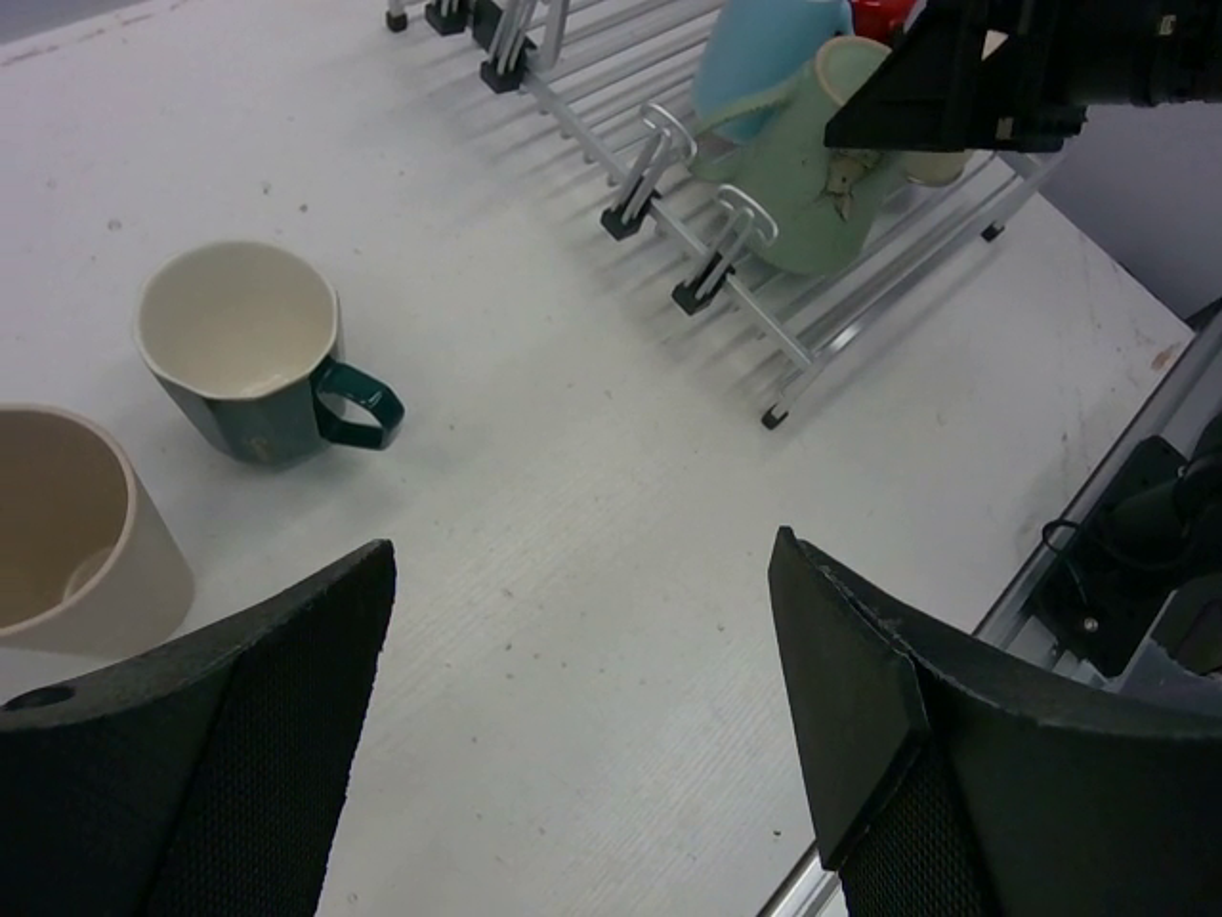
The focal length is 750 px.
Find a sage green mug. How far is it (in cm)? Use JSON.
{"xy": [821, 191], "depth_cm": 44.0}
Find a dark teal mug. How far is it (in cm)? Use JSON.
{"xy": [235, 319], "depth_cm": 34.6}
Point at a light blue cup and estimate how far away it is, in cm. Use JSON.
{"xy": [760, 42], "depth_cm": 46.8}
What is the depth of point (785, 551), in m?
0.137
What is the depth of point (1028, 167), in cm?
59.5
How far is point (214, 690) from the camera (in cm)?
8.4
